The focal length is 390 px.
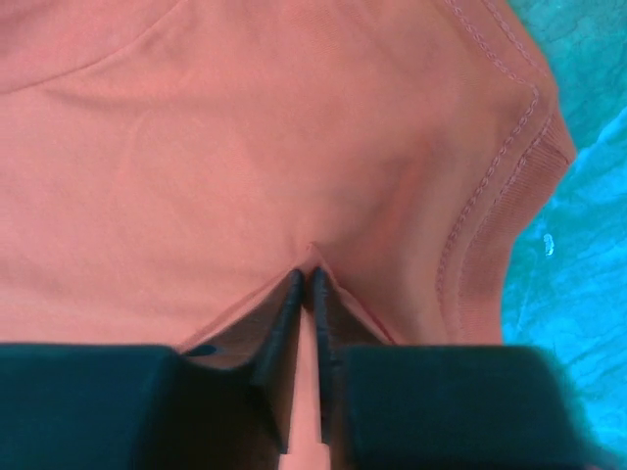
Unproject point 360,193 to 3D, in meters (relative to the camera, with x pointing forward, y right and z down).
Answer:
(0.139, 0.014, -0.014)

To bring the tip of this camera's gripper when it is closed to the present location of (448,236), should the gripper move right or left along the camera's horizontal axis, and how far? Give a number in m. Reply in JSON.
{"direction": "right", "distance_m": 0.053}

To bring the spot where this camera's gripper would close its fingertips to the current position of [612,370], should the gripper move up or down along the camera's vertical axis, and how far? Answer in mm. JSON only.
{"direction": "down", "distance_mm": 39}

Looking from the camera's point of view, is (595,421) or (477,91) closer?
(477,91)

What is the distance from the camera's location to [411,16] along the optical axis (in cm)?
12.0

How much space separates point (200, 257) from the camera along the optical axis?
5.88 inches

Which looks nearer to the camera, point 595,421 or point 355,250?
point 355,250

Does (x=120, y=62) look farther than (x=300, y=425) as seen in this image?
No

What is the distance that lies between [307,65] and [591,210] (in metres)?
0.114

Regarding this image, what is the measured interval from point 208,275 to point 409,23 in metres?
0.115

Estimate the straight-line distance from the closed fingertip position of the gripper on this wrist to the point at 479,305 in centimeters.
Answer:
7.0

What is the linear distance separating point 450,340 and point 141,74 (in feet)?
0.509

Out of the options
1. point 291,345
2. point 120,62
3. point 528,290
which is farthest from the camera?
point 528,290

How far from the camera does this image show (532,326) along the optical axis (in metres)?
0.155

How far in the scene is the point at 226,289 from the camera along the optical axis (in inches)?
6.04

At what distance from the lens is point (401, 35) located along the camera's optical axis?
0.402 ft

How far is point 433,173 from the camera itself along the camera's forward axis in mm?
135

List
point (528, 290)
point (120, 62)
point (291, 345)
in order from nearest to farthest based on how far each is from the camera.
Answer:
point (291, 345)
point (120, 62)
point (528, 290)

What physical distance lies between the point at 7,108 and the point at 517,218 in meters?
0.188

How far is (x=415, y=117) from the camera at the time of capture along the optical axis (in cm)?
13.0

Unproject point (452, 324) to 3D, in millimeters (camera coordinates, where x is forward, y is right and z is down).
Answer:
(158, 54, 38)

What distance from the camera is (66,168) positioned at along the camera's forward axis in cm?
14.2

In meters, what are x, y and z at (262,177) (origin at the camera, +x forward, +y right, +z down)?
(0.140, -0.022, -0.020)

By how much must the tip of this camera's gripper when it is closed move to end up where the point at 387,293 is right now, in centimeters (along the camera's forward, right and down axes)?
(0.3, 3.1, 0.5)

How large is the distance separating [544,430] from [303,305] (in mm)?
123

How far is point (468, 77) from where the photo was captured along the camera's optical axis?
0.412 ft
